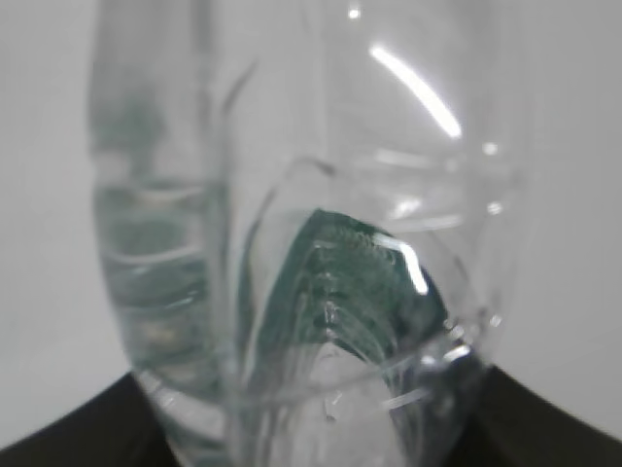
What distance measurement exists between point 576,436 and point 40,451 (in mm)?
70

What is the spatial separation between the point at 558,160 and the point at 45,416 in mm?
368

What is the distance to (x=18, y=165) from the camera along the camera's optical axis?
0.252m

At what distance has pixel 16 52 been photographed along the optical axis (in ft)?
0.809

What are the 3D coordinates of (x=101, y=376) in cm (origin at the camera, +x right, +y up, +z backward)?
(-15.1, -11.4, -34.3)

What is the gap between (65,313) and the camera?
11.71 inches

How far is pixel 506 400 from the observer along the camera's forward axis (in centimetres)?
7.4

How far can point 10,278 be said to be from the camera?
249 mm

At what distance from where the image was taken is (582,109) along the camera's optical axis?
337mm

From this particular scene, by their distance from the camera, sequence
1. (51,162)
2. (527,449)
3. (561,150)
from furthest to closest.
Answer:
(561,150)
(51,162)
(527,449)

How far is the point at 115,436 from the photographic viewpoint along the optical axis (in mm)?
65

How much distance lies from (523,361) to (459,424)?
0.297 metres

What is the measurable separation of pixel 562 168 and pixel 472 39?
0.112m

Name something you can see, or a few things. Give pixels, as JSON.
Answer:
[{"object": "bottle", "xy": [293, 244]}]

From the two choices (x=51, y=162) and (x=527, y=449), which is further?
(x=51, y=162)

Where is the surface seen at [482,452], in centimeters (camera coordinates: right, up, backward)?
(2.2, -3.1, -6.4)

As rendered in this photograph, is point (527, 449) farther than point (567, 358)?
No

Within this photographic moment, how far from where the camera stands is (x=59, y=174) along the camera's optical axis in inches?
11.26
